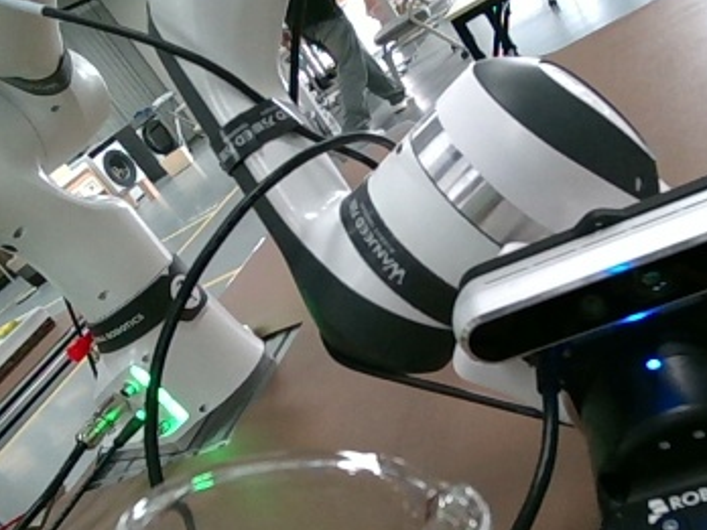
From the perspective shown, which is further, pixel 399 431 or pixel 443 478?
pixel 399 431

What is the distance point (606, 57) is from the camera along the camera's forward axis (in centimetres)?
105.1

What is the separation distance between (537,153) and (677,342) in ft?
0.280

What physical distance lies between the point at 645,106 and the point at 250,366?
19.86 inches

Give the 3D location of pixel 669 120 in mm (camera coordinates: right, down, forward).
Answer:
(313, -143, 764)

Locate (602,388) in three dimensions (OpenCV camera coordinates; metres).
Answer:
(0.081, 0.041, 0.253)

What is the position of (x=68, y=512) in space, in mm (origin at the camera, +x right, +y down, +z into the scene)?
(-299, 261, 834)

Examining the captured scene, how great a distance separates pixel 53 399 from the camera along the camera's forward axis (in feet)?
5.114

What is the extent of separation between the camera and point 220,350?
0.819 meters

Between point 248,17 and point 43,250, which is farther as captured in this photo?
point 43,250

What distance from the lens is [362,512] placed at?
14.8cm

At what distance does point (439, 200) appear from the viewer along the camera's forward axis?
31.2 cm

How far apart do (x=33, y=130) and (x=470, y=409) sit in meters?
0.456

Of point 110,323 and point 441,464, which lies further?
point 110,323

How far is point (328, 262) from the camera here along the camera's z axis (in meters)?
0.348

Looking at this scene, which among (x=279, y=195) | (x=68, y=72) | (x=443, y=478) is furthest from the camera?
(x=68, y=72)

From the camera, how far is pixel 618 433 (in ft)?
0.775

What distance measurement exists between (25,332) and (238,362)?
109.6cm

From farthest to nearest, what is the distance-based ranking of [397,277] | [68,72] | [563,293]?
[68,72]
[397,277]
[563,293]

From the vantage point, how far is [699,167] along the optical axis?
65.1 centimetres

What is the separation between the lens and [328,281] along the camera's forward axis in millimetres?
349

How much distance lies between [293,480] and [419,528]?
2.6 cm

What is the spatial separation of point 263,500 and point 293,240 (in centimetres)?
22.3
